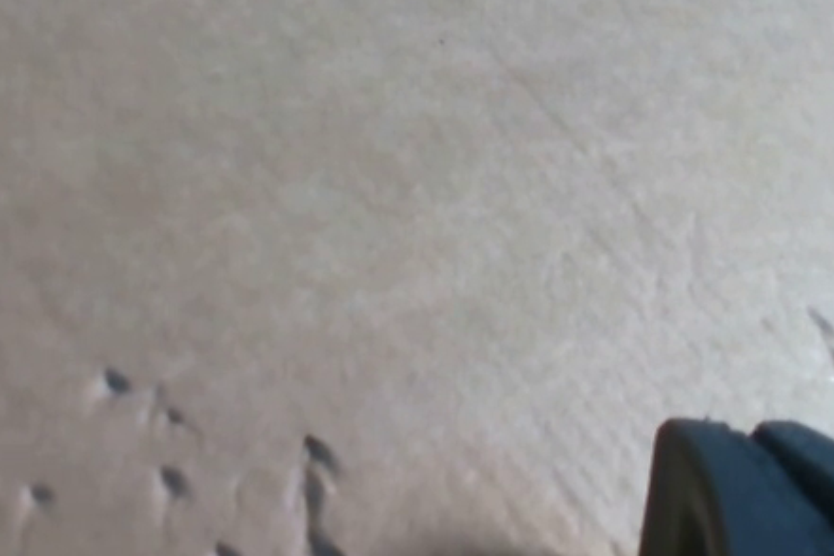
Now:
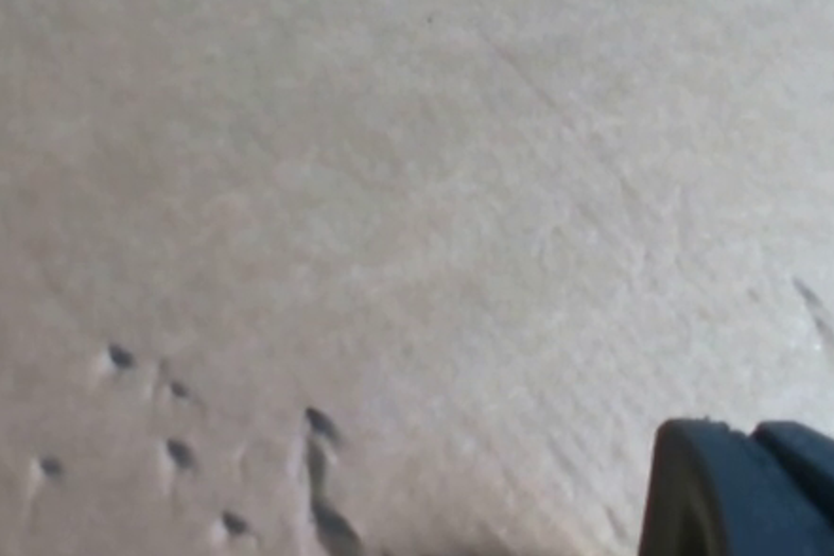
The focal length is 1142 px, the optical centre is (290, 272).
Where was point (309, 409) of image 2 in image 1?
[308, 437]
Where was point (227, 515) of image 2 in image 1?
[221, 546]
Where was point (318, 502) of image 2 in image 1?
[315, 534]
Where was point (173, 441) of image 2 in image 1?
[167, 469]
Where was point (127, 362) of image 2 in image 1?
[123, 386]
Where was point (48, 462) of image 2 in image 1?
[39, 489]
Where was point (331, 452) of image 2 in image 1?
[330, 483]
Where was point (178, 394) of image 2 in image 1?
[175, 420]
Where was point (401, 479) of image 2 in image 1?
[406, 504]
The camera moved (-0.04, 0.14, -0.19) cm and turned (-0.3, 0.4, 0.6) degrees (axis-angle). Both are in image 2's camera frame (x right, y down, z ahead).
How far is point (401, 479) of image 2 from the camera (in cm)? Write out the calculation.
In image 1: (406, 504)
Lens distortion: small
Corrected for the turn = (406, 504) rotated by (0.3, -0.4, -0.6) degrees = (400, 496)
Disparity in y = 496 - 479 = 17 px
Pixels from centre = 496 - 272 = 224 px
Depth = (focal length × move down - pixels from centre × move ahead) / disparity = (1142 × 0.14 - 224 × (-0.19)) / 17 = (159.88 - (-42.56)) / 17 = 202.44 / 17 = 11.9 cm
